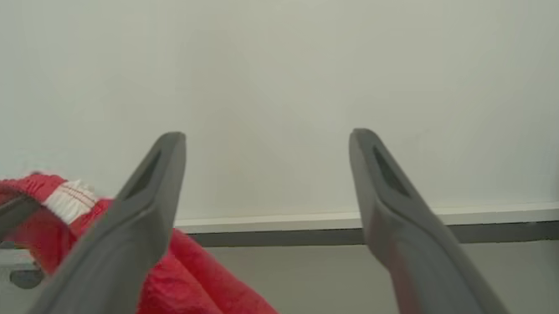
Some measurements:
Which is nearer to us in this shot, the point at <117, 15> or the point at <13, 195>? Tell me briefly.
I'd say the point at <13, 195>.
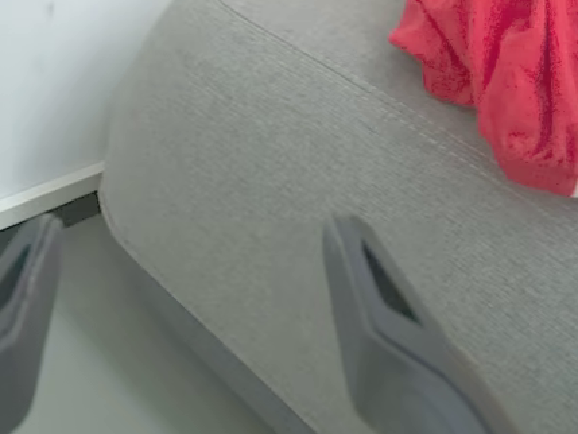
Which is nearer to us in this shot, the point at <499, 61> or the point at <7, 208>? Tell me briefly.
I'd say the point at <499, 61>.
